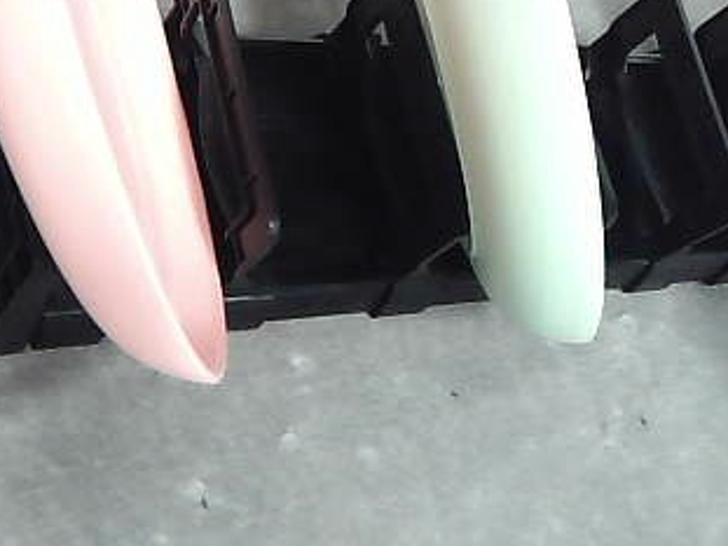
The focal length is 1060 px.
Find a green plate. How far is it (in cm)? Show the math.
Pixel: (495, 55)
Edges: (438, 83), (576, 47)
Size in the image = sqrt((576 - 438)^2 + (83 - 47)^2) = 143 px
Physical size ≈ 4.2 cm
Depth = focal length * physical size / size in the image = 1060 * 4.2 / 143 = 31.1 cm
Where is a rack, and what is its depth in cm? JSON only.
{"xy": [319, 195], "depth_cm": 41.8}
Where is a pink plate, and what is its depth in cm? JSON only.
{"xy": [73, 78], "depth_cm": 21.5}
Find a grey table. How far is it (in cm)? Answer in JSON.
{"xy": [272, 500], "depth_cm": 38.3}
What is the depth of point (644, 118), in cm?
48.7
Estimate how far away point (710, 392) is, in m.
0.494
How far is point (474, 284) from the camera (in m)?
0.423
